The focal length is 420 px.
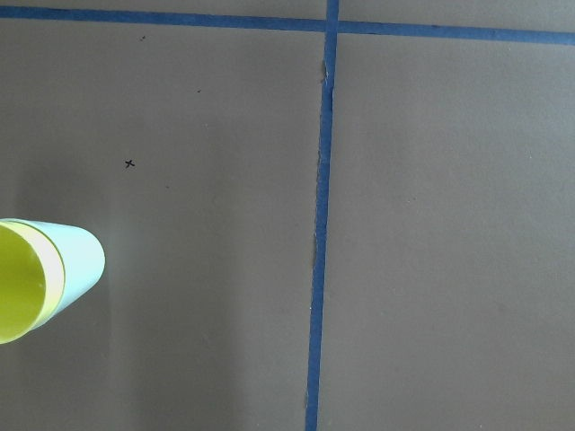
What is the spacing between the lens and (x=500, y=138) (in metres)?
0.356

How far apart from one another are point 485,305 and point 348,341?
123mm

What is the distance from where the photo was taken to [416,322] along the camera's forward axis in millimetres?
359

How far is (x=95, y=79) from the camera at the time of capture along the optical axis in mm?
351

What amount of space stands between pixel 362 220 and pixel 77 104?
0.856ft

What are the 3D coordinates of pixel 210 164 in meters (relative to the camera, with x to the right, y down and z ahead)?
(-0.066, -0.042, 0.354)

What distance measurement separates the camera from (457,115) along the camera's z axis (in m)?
0.355

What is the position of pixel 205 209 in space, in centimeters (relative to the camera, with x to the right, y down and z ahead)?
(-7.1, -0.4, 35.5)

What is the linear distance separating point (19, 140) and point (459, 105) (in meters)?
0.376

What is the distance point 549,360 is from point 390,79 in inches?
11.06

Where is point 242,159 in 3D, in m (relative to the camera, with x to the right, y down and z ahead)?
(-0.040, -0.047, 0.354)

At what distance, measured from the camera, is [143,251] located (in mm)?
355

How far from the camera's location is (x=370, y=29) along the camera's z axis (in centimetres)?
35.2

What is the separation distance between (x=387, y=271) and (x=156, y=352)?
21.0cm

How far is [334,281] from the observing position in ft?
1.172

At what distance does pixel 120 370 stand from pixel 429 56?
37.7cm

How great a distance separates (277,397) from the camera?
35.9cm

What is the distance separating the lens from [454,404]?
361 mm
